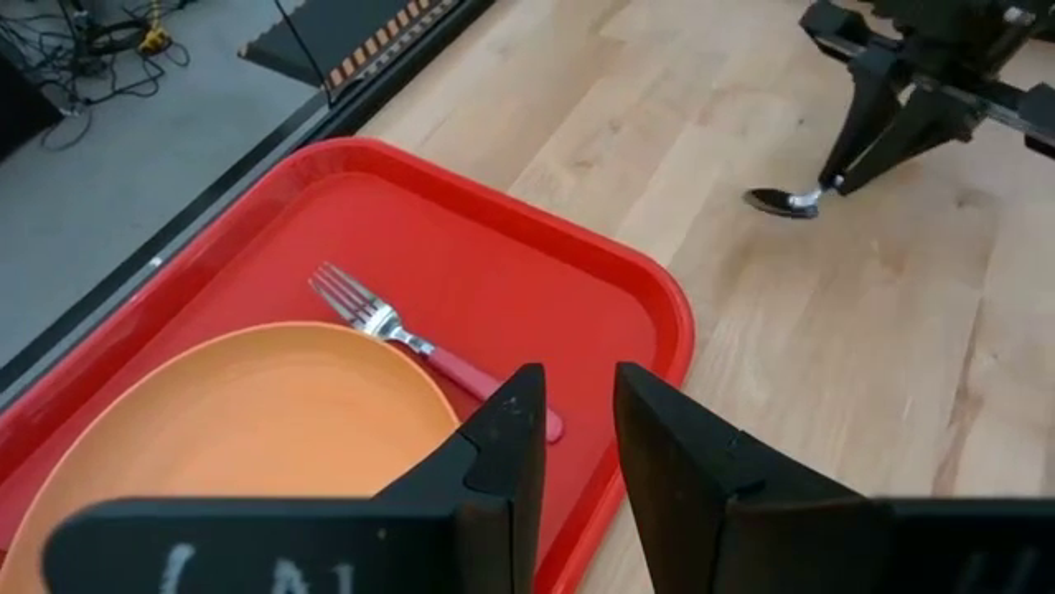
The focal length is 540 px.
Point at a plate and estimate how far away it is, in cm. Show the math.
Position in the image: (231, 411)
Endpoints: (34, 493), (429, 374)
Apparent size = √((429 − 34)² + (493 − 374)²) = 413 px
Real size ≈ 23.4 cm
Depth = focal length × real size ÷ apparent size = 540 × 23.4 ÷ 413 = 30.6 cm
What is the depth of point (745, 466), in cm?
6.5
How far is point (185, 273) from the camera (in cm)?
40.1
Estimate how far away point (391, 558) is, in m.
0.036
